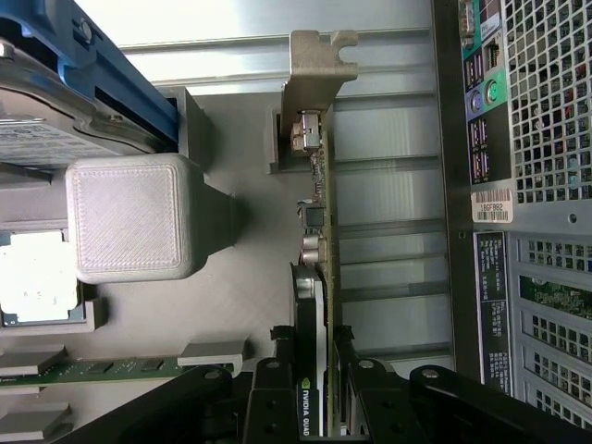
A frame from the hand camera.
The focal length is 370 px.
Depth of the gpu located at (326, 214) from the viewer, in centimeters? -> 14.9 cm
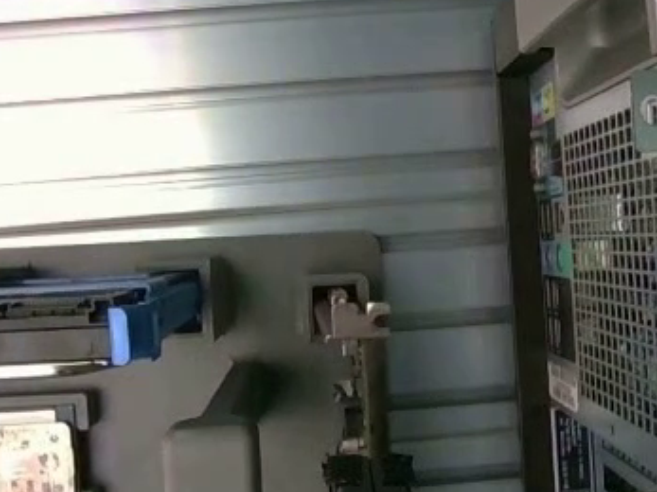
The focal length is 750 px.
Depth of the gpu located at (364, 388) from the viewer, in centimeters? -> 29.1 cm
